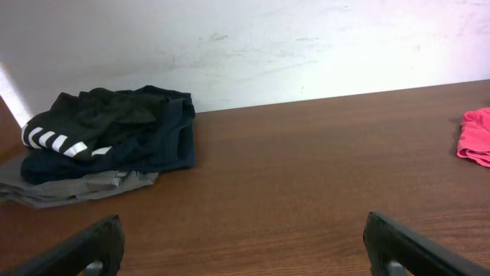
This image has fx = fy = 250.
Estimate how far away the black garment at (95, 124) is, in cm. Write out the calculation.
Real span ≈ 21.6 cm
Edges: (27, 124), (157, 124)
Span in the image = 157 − 27 = 130 px
Distance from the camera = focal length × real span / span in the image = 250 × 21.6 / 130 = 41.5 cm
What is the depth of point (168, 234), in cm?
31.0
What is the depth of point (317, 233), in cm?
28.8
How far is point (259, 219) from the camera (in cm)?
31.5
